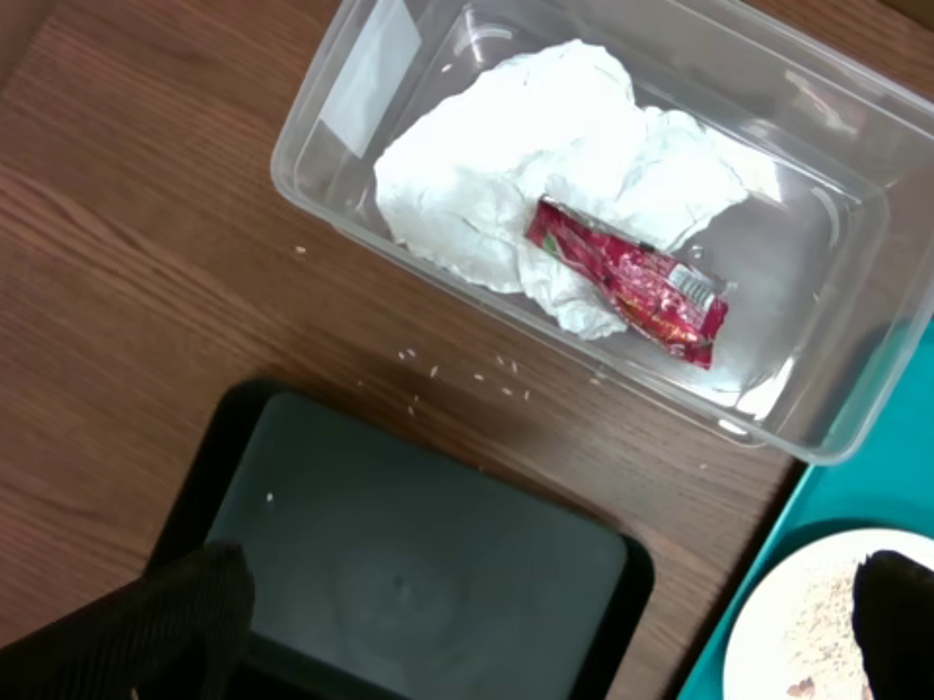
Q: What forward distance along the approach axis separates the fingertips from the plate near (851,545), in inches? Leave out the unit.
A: 9.0
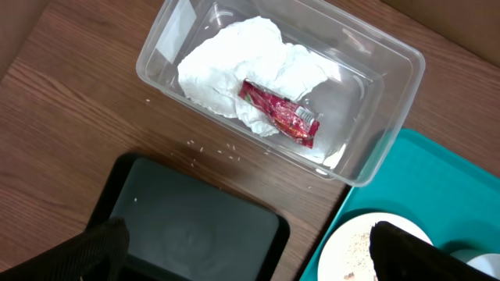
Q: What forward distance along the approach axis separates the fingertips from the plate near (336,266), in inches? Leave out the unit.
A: 7.7
